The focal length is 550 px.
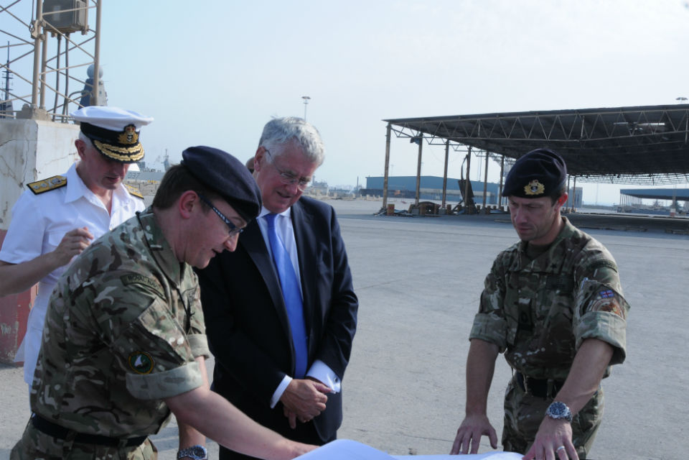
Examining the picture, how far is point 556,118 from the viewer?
29.2 meters

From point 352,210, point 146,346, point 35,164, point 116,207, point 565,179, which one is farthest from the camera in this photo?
point 352,210

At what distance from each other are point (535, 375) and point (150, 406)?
141cm

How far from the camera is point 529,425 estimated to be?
2.11 meters

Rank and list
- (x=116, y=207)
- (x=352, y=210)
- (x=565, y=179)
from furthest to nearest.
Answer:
(x=352, y=210), (x=116, y=207), (x=565, y=179)

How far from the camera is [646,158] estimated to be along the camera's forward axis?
42531mm

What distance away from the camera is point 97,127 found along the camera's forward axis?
2344 millimetres

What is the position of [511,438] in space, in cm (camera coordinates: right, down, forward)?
(67, 84, 224)

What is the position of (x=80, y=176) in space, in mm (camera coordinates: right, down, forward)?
(-1186, -240, 2488)

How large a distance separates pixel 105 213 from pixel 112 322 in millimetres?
1371

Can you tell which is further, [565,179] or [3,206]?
[3,206]

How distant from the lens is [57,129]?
4.53 m

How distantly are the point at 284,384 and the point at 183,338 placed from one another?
0.83 m

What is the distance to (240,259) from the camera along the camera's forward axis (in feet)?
7.20

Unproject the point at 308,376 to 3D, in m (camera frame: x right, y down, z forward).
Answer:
(-0.14, 0.60, 2.25)

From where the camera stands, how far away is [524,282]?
7.20 feet

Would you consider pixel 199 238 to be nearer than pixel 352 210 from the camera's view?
Yes

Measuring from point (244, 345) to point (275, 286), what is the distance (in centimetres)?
26

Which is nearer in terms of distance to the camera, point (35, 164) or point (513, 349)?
point (513, 349)

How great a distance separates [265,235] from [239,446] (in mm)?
1043

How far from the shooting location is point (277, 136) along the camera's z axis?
2.18 metres

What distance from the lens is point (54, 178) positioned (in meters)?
2.50

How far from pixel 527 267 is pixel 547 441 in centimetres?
72
